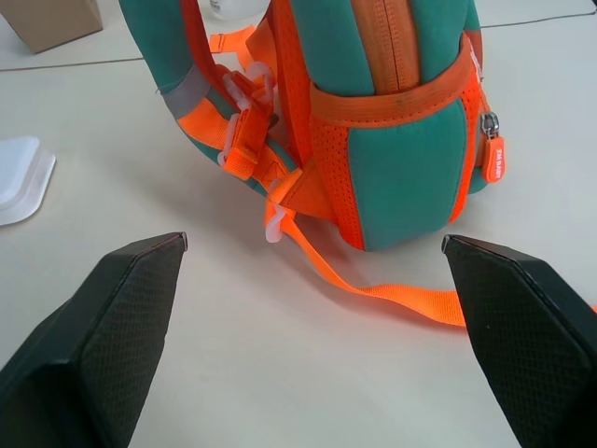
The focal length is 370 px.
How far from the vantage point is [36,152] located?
0.270 m

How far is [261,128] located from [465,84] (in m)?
0.104

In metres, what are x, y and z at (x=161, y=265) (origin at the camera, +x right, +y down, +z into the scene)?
(-0.031, 0.010, 0.085)

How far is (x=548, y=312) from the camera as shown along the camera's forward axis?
0.203ft

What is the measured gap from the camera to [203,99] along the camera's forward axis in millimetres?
202

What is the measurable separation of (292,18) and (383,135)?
0.056m

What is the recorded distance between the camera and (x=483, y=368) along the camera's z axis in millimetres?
82

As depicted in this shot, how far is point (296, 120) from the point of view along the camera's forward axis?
167mm

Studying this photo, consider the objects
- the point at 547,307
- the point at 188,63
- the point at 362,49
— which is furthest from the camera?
the point at 188,63

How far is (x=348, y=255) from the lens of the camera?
0.661ft

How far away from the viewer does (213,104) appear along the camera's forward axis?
20.4 centimetres

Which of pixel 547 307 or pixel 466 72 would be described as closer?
pixel 547 307

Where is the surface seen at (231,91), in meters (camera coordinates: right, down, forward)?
(-0.036, -0.076, 0.211)

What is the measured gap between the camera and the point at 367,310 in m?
0.181

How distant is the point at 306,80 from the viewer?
150 mm

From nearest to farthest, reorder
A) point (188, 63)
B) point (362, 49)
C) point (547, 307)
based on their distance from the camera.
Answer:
point (547, 307) < point (362, 49) < point (188, 63)

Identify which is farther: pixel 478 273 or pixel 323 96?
pixel 323 96

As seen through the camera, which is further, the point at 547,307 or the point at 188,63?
the point at 188,63

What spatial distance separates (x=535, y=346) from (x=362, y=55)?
0.103 m

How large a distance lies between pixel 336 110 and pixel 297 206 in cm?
5.8

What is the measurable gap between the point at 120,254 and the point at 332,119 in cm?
9.7

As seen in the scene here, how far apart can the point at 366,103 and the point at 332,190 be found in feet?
0.146

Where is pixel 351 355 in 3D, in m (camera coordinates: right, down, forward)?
(0.026, 0.061, 0.169)
